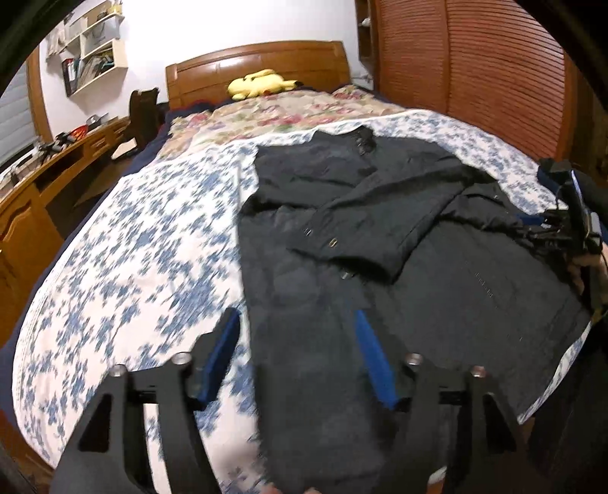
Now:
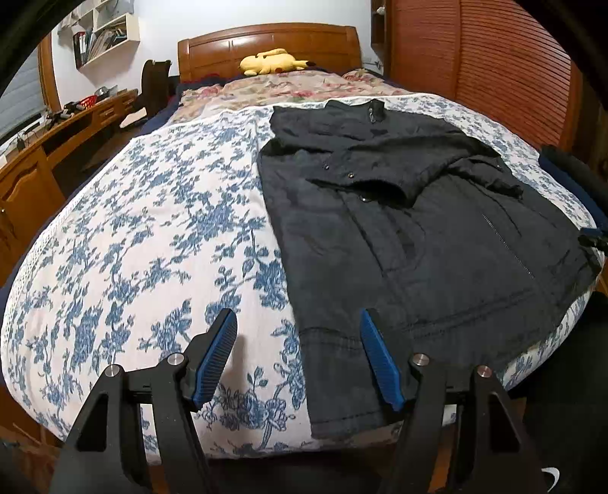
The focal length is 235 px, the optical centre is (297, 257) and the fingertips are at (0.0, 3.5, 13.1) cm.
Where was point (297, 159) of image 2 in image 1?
[277, 219]
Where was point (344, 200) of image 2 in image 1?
[323, 278]
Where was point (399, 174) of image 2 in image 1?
[383, 242]
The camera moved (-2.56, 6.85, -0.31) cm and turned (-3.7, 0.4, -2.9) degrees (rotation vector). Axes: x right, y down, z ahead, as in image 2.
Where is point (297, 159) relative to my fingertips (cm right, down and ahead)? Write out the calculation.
In image 1: (277, 219)
Lens distortion: too large to triangulate
Estimated depth: about 32.1 cm
Right of the camera: about -0.1 cm
Down from the camera: about -14.3 cm
From the fingertips = (right, down, depth) - fingertips = (-0.1, -14.3, 32.1) - (0.0, 3.5, 13.1) = (-0.1, -17.8, 19.0) cm
Between the fingers? no
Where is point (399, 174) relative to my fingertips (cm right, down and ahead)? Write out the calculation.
In image 1: (383, 242)
Lens distortion: too large to triangulate
Estimated depth: about 24.6 cm
Right of the camera: about 12.0 cm
Down from the camera: about -9.7 cm
From the fingertips = (right, down, depth) - fingertips = (12.0, -9.7, 24.6) - (0.0, 3.5, 13.1) = (12.0, -13.2, 11.5) cm
Between the fingers? no
